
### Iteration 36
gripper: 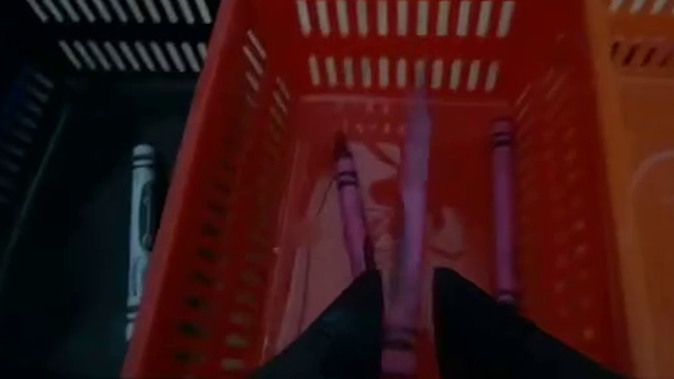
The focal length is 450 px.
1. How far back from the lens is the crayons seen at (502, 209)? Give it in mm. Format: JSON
{"result_mm": 160}
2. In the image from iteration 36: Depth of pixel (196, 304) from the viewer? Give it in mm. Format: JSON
{"result_mm": 124}

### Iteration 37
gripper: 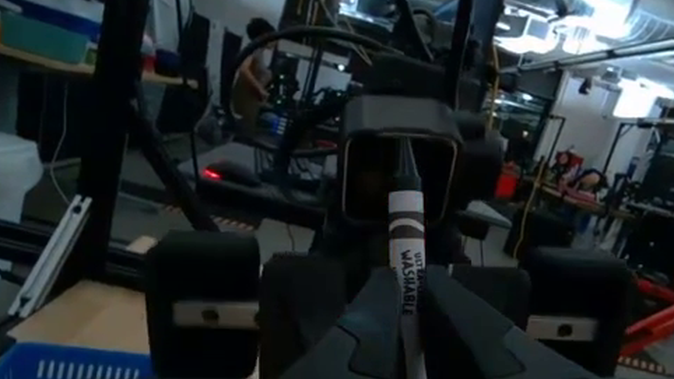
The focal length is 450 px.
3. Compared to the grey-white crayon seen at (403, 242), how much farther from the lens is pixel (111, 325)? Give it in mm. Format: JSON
{"result_mm": 403}
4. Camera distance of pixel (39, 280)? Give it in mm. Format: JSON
{"result_mm": 506}
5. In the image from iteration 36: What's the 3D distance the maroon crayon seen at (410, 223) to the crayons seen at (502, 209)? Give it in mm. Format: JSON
{"result_mm": 34}

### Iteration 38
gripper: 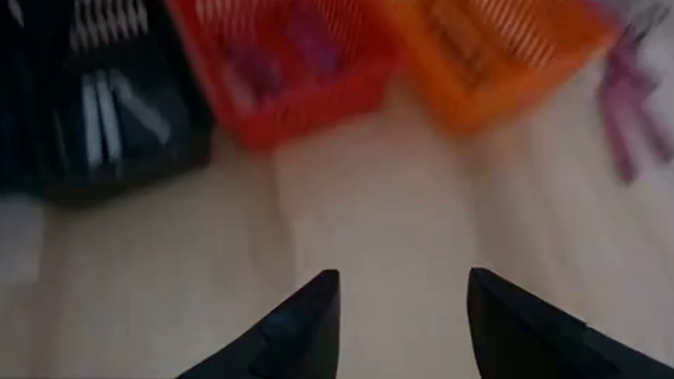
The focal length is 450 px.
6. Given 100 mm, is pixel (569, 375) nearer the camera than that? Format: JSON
{"result": true}
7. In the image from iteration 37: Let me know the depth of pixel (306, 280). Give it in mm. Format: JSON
{"result_mm": 157}
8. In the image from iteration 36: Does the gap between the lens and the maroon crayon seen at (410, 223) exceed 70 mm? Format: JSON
{"result": true}

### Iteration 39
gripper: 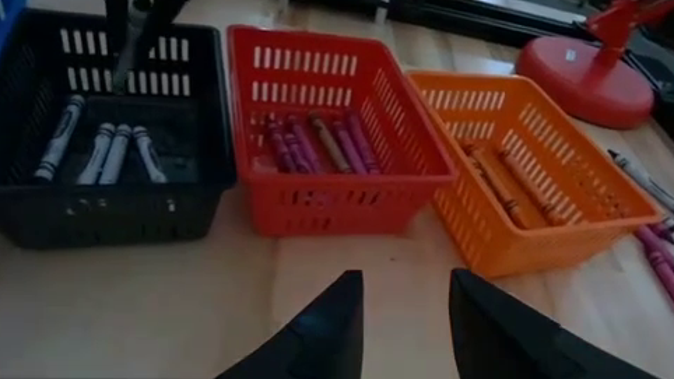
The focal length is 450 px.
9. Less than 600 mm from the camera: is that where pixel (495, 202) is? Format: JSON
{"result": true}

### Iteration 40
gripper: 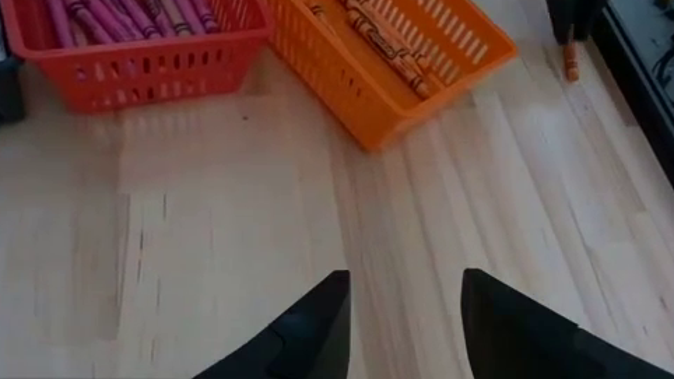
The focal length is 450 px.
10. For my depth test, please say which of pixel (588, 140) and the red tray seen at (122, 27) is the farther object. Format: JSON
{"result": "pixel (588, 140)"}
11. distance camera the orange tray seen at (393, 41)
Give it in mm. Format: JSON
{"result_mm": 324}
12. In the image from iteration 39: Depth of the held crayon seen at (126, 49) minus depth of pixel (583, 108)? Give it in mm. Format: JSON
{"result_mm": -182}

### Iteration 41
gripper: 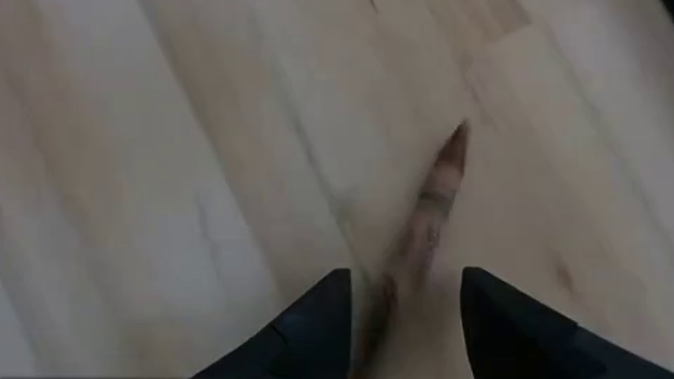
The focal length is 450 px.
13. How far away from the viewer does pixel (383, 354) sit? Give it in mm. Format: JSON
{"result_mm": 107}
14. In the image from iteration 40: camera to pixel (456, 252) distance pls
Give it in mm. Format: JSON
{"result_mm": 260}
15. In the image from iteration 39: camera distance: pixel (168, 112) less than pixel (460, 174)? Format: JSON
{"result": false}
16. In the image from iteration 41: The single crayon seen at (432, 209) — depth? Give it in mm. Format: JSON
{"result_mm": 113}
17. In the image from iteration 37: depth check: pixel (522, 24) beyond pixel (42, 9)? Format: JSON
{"result": true}
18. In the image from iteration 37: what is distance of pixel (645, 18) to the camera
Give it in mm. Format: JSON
{"result_mm": 4321}
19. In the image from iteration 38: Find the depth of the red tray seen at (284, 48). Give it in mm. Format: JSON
{"result_mm": 335}
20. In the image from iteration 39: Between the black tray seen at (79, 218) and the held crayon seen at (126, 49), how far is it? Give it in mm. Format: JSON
{"result_mm": 98}
